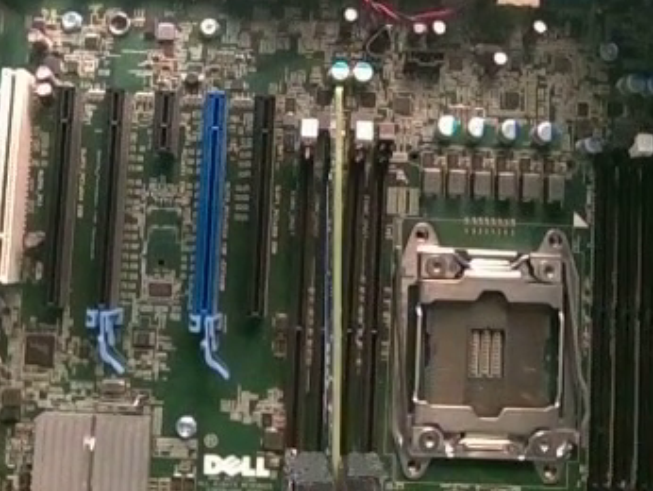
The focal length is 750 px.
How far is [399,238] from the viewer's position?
1.019 ft

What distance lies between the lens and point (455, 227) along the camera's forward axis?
12.34 inches

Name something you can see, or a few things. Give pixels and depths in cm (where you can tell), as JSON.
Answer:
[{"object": "CPU socket", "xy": [485, 350], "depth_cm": 31.2}, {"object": "ram", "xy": [340, 278]}]

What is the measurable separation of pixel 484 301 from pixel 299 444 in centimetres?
9.5

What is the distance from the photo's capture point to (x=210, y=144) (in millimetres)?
300

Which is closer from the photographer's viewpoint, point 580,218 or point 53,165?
point 53,165

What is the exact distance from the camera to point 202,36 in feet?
1.01

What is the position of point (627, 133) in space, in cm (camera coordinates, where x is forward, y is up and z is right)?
(31.6, 4.8, 12.8)

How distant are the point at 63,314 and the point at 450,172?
170 mm

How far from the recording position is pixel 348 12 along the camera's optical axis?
0.30m

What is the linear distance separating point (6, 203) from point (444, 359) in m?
0.19

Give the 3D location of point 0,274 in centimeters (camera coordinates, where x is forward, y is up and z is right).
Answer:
(28.9, -1.1, -12.8)

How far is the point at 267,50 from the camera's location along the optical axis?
31.0 centimetres

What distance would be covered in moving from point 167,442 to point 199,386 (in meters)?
0.03

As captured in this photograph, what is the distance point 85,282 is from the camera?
304 mm

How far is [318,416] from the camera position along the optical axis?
0.31m
